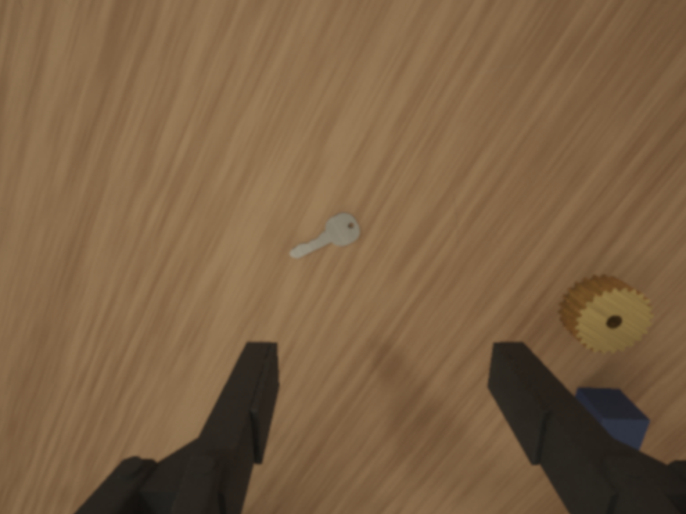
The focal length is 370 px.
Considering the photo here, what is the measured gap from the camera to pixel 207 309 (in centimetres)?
25.6

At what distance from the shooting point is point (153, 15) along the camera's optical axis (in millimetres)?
190

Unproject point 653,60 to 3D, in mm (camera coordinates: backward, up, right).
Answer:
(-197, 106, 165)

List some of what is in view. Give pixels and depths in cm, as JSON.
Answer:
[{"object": "block", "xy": [616, 413], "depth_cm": 25.2}, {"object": "key", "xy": [331, 234], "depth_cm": 23.1}, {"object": "gear", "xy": [597, 305], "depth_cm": 22.9}]

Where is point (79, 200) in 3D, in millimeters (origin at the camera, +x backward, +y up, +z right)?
(-228, 36, -164)

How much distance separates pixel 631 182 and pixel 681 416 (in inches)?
7.38

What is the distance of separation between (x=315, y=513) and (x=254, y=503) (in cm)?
5.2

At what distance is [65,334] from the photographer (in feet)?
0.867

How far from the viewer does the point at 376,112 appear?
0.208 meters

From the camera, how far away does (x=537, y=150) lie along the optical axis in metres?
0.215

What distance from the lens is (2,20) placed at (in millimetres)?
191

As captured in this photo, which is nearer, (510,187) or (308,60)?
(308,60)

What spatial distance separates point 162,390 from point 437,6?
30.7 cm

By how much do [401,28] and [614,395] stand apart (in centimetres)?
27.8

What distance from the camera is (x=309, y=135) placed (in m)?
0.212

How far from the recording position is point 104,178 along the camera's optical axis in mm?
223
